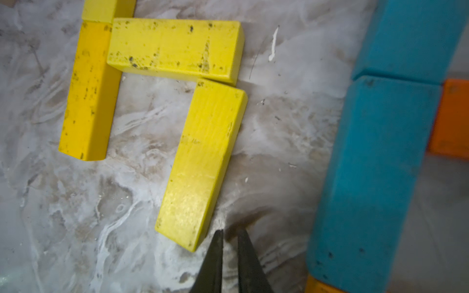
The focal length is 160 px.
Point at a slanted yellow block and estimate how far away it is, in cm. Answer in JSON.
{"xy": [203, 162], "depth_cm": 9.2}
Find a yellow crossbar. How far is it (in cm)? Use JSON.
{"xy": [175, 48], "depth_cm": 9.8}
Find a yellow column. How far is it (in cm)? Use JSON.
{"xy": [89, 96], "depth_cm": 11.4}
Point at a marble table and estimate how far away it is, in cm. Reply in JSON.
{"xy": [51, 203], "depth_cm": 14.3}
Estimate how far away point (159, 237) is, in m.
0.115
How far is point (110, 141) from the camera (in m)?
0.127
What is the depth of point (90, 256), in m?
0.130
